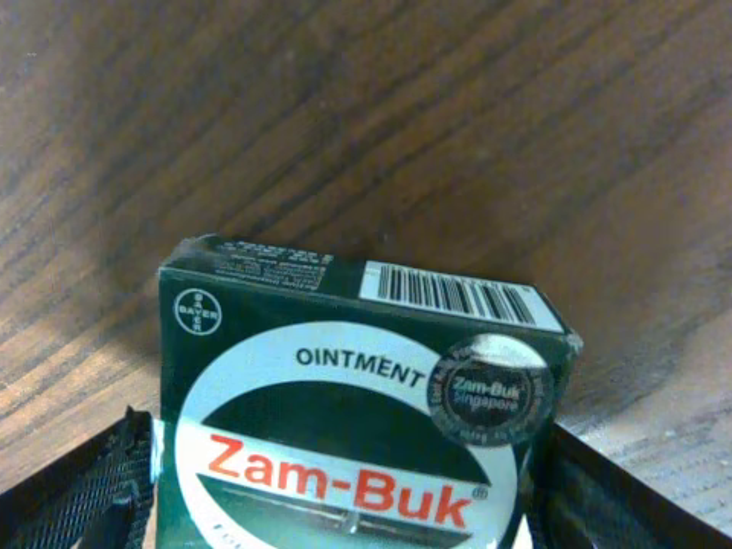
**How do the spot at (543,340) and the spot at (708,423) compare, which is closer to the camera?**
spot at (543,340)

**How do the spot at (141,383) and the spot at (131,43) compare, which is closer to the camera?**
spot at (131,43)

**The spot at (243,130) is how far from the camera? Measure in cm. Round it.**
9

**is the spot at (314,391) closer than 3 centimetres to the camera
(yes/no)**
No

